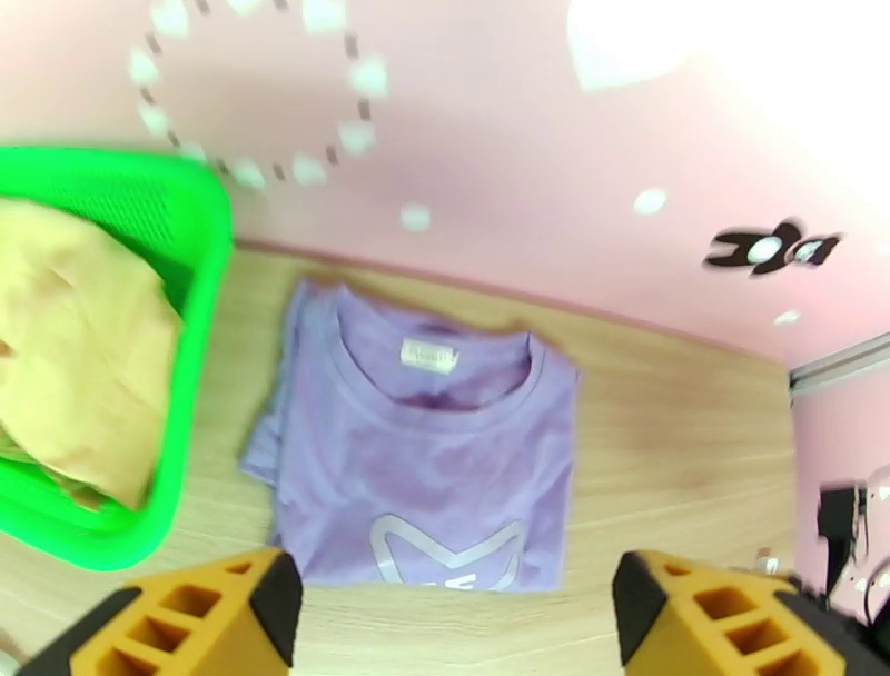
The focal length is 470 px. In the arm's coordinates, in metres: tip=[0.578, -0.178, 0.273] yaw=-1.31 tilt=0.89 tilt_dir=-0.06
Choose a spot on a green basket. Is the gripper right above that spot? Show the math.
Green basket: pixel (189, 256)
Where the gripper would land: (326, 525)
Error right in the picture ≈ -0.126 m
Error up in the picture ≈ 0.184 m
Picture right, in the arm's axes = (cos(yaw), sin(yaw)) = (cos(-1.31), sin(-1.31)) = (0.258, -0.966)
Picture up, in the arm's axes = (-sin(yaw), cos(yaw)) = (0.966, 0.258)
Move = error right × picture right + error up × picture up = -0.126 × (0.258, -0.966) + 0.184 × (0.966, 0.258) = (0.145, 0.169) m
New position = tip + move = (0.578, -0.178) + (0.145, 0.169) = (0.723, -0.009) m
Distance to move = √(0.145² + 0.169²) = 0.223 m
Lined up (within 0.02 m)? 0.223 ≥ 0.02, so no
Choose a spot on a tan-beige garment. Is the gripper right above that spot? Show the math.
Tan-beige garment: pixel (78, 345)
Where the gripper would land: (326, 525)
Error right in the picture ≈ -0.190 m
Error up in the picture ≈ 0.093 m
Picture right, in the arm's axes = (cos(yaw), sin(yaw)) = (cos(-1.31), sin(-1.31)) = (0.258, -0.966)
Picture up, in the arm's axes = (-sin(yaw), cos(yaw)) = (0.966, 0.258)
Move = error right × picture right + error up × picture up = -0.190 × (0.258, -0.966) + 0.093 × (0.966, 0.258) = (0.041, 0.208) m
New position = tip + move = (0.578, -0.178) + (0.041, 0.208) = (0.619, 0.030) m
Distance to move = √(0.041² + 0.208²) = 0.212 m
Lined up (within 0.02 m)? 0.212 ≥ 0.02, so no
